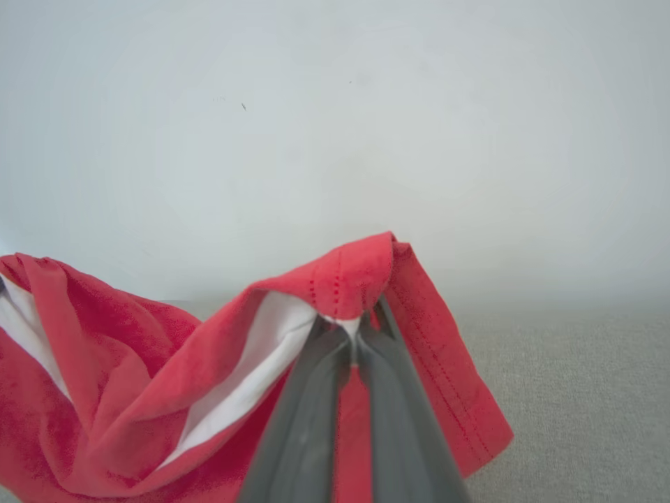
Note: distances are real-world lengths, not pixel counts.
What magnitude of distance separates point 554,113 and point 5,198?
3.643ft

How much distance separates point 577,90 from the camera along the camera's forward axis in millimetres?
353

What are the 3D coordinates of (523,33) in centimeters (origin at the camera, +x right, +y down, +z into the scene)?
(19.5, -22.6, 34.8)

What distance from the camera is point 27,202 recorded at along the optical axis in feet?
2.681

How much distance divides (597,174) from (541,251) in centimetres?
11.9

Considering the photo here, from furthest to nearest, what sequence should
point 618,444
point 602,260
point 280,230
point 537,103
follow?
point 280,230
point 602,260
point 537,103
point 618,444

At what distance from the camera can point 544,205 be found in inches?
16.68

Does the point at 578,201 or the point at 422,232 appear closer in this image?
the point at 578,201

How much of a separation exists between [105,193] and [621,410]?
2.787 feet

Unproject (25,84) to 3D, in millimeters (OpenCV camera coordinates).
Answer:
(-531, -287, 628)

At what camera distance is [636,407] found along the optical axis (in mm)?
226

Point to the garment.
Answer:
(129, 391)

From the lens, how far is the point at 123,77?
555mm

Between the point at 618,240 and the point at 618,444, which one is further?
the point at 618,240

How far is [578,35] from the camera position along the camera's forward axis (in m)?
0.331

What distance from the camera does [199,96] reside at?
0.525 m

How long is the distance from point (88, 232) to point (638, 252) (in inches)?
40.18

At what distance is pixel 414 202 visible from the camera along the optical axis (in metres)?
0.488
